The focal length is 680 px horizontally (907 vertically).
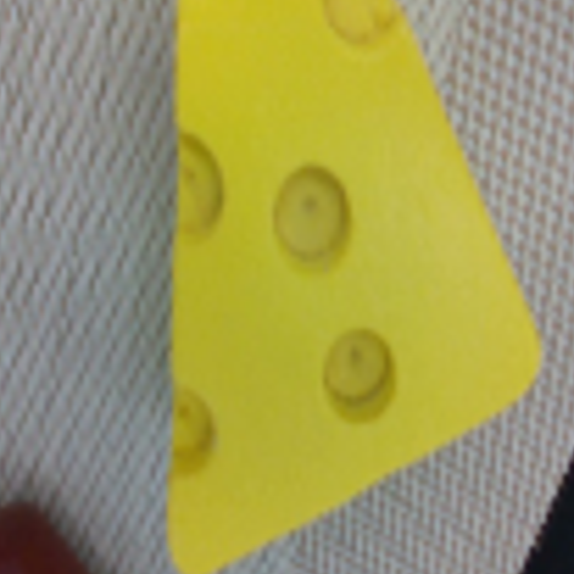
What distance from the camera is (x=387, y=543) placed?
12.2 cm

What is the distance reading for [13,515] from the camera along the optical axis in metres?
0.116

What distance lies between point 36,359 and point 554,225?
87 millimetres

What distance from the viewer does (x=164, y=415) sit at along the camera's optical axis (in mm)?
118

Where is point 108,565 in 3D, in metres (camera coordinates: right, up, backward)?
(-0.033, -0.038, -0.124)

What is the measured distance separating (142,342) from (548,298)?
6.8 centimetres

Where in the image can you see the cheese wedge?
[314, 236]

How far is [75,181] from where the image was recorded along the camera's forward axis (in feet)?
0.353

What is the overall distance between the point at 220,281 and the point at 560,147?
5.7cm

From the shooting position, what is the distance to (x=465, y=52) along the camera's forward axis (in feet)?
0.343

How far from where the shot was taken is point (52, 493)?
4.73 inches

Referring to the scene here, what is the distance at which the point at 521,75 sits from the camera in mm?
106

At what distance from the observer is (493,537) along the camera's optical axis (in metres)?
0.122

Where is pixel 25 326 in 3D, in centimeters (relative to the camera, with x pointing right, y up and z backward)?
(-4.4, -0.5, -11.3)
